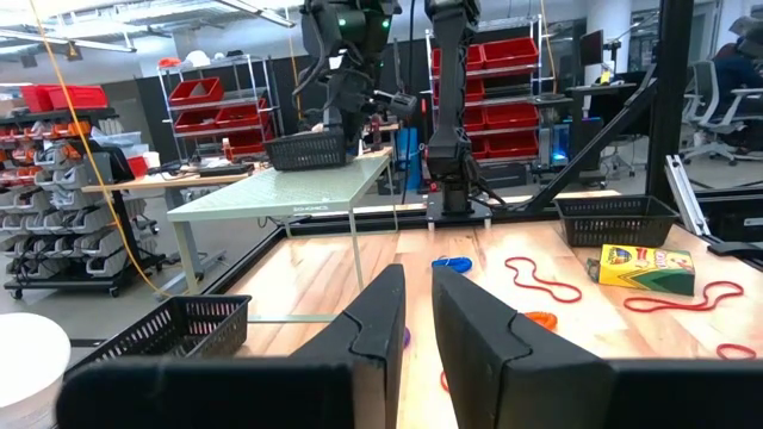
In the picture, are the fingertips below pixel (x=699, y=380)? No.
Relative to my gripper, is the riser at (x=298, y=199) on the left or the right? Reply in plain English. Hmm, left.
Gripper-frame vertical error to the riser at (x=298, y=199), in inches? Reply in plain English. It's 3.2 inches down in the gripper's frame.
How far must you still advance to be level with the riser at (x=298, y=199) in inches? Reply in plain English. 13.4 inches from the fingertips.
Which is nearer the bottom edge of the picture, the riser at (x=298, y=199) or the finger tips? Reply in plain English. The finger tips are nearer the bottom of the picture than the riser at (x=298, y=199).
